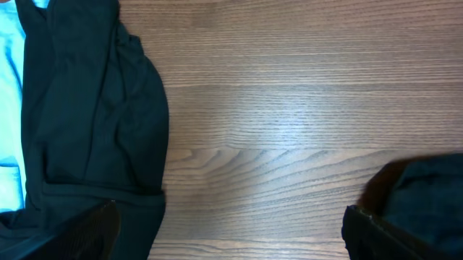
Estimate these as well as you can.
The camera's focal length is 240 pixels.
How far does the camera sit from the cloth at column 11, row 32, in cm? Format: JSON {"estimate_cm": 31.8}
how much to move the arm left or right and up or down so it lines up with the cloth at column 11, row 32
(in cm) Format: JSON Count right and down as positive. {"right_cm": -30.1, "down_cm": -5.2}
State the lateral offset of the black garment at column 95, row 114 with respect to the gripper tips. (in cm) Format: JSON Count right as positive. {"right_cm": -17.1}
